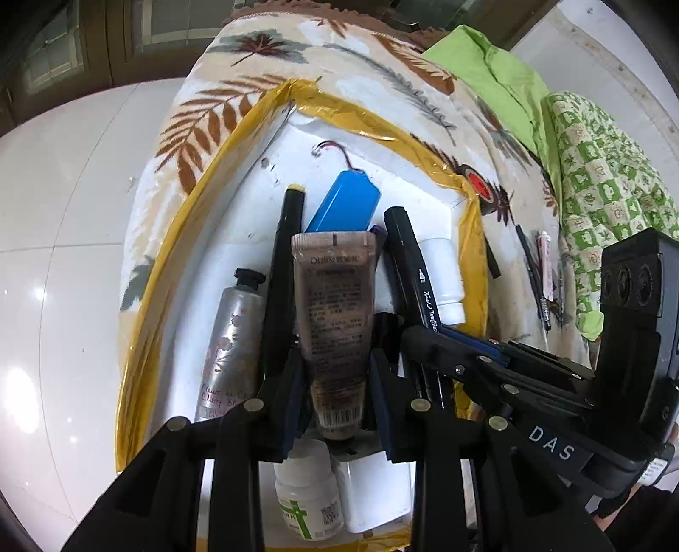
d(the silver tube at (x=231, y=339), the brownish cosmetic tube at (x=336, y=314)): 57 millimeters
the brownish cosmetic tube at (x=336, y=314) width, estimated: 30 millimeters
